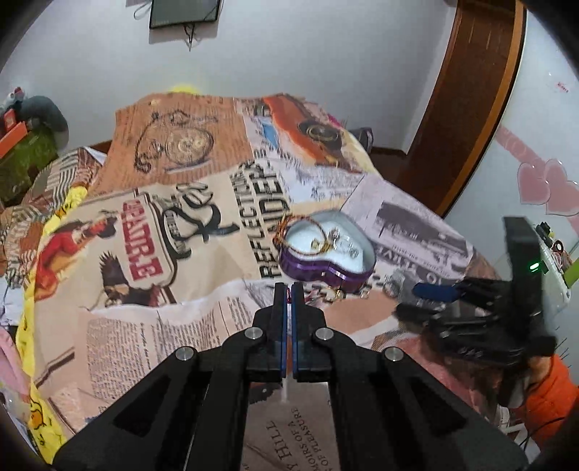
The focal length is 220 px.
Measured in 3D, the distance from the surface at (307, 45) to the surface at (240, 244) is 1.489m.
The real-world distance between the surface at (403, 58) and the surface at (356, 73) is approximately 0.513m.
Comparing how far the surface at (240, 244) and the surface at (403, 58) are from the camera, the nearer is the surface at (240, 244).
The surface at (307, 45) lies at roughly 1.056m from the camera.
From the surface at (271, 233) to the surface at (462, 200) it is 1.267m.
The photo places the surface at (442, 98) at a depth of 1.369m.
Depth-wise, of the surface at (356, 73) and the surface at (462, 200), the nearer is the surface at (462, 200).
